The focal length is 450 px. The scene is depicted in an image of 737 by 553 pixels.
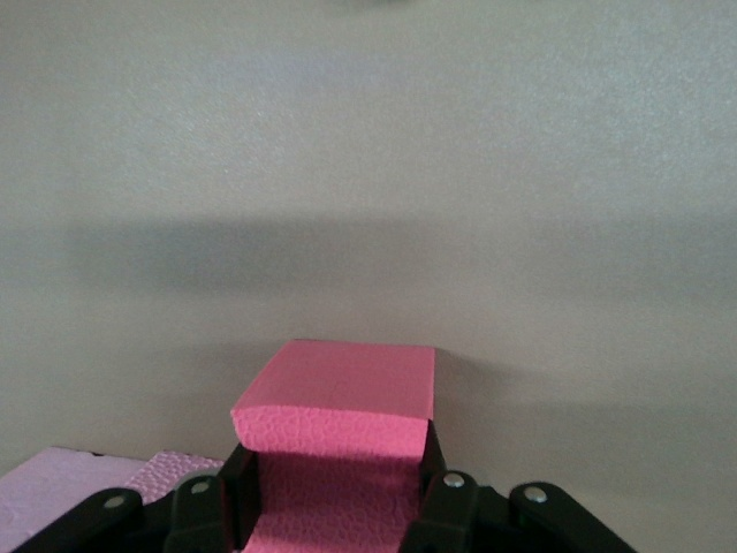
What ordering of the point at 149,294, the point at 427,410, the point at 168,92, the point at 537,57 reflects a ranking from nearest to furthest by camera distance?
the point at 427,410 < the point at 537,57 < the point at 168,92 < the point at 149,294

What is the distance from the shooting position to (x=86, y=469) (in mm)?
207

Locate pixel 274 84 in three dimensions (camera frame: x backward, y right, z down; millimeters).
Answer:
(-167, -36, -73)

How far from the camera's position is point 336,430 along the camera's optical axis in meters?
0.127

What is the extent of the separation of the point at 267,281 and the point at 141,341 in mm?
69

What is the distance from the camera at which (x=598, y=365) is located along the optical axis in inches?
6.70

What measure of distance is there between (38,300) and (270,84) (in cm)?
14.9

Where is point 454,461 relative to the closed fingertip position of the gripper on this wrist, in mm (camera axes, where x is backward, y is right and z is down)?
(-25, 46, 18)

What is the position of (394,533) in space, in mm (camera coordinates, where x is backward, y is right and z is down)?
(-131, 7, 76)

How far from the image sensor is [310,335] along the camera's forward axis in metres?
0.186

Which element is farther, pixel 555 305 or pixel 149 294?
pixel 149 294

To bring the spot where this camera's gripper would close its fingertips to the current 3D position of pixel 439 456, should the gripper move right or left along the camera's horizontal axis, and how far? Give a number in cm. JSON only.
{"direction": "right", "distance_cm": 3.1}

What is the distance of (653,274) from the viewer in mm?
160

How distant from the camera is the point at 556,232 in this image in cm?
16.2

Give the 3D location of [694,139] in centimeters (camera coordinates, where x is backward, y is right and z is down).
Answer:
(-14.9, 10.9, -4.7)

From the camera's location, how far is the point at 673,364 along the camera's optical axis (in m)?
0.166

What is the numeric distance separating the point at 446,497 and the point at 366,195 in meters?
0.108

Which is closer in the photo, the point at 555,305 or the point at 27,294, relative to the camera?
the point at 555,305

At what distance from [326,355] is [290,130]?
8.7cm

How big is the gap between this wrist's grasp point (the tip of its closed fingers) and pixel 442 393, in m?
0.046

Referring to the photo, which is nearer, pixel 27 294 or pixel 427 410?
pixel 427 410

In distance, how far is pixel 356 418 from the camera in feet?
0.413

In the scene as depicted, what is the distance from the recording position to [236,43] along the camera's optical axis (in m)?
0.167

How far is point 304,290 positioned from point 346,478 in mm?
78

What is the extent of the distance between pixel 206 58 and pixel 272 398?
0.130m

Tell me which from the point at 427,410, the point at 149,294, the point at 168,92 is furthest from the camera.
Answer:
the point at 149,294

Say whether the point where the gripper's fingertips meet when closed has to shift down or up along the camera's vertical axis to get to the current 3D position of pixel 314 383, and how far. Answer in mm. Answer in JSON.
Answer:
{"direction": "up", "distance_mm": 26}
